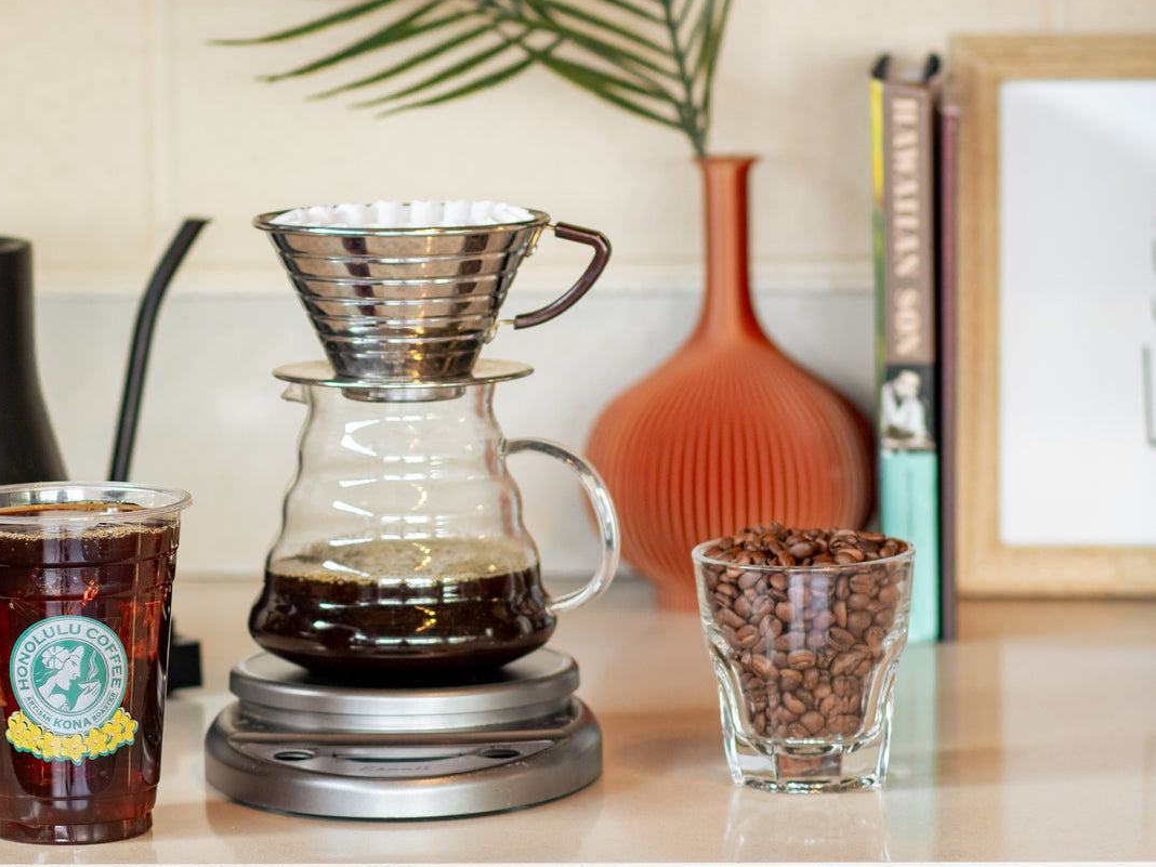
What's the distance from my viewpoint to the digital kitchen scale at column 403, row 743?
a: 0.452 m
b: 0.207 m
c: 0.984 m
c
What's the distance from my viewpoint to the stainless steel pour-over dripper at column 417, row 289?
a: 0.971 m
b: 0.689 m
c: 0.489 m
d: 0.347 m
a
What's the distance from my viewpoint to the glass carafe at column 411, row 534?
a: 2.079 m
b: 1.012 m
b
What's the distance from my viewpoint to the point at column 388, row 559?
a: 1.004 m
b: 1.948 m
a
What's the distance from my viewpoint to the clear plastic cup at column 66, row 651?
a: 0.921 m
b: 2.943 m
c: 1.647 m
a
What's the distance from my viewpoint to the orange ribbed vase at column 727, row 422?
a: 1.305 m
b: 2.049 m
a
